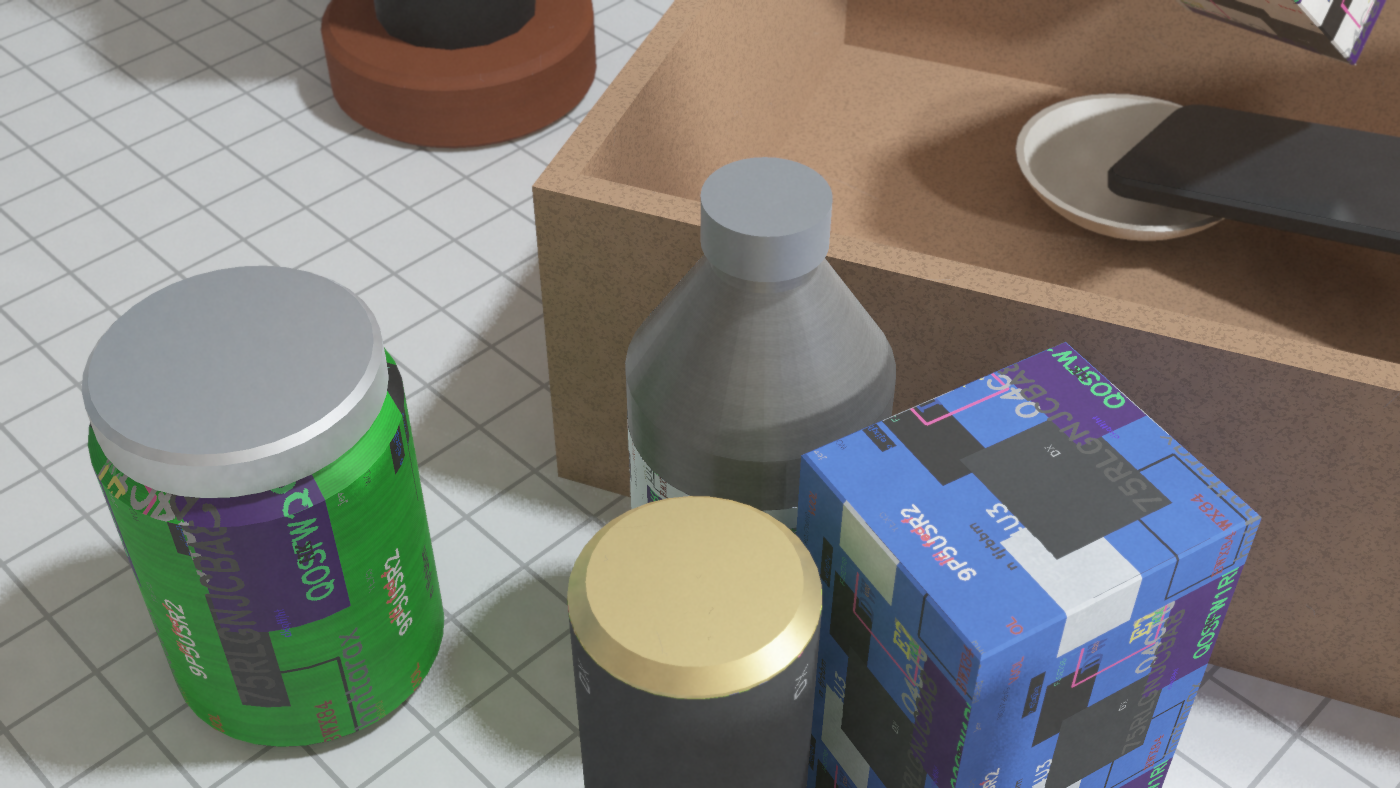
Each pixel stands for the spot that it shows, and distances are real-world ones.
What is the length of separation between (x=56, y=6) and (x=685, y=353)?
20.23 inches

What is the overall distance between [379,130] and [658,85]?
21.0 centimetres

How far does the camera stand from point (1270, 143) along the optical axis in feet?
1.972

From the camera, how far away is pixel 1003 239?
618mm

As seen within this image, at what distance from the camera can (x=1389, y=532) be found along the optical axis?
417 mm

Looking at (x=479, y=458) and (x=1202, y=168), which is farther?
(x=1202, y=168)

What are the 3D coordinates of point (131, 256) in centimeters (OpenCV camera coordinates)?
(-22.1, -5.3, 61.5)

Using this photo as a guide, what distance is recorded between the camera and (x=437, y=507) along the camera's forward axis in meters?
0.521

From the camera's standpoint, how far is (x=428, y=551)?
0.450 m

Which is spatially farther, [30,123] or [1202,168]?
[30,123]

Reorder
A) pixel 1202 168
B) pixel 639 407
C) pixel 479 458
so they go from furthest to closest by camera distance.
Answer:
pixel 1202 168 > pixel 479 458 > pixel 639 407

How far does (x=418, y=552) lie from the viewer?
0.438 meters

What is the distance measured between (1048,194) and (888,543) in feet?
1.001

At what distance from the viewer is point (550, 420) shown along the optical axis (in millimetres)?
550

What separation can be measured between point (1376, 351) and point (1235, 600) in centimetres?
16.6

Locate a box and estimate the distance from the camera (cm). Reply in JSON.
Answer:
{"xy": [1014, 587], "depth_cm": 32.7}

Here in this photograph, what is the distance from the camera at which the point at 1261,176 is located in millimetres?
580

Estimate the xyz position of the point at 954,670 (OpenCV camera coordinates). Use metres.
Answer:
(0.052, 0.057, 0.326)
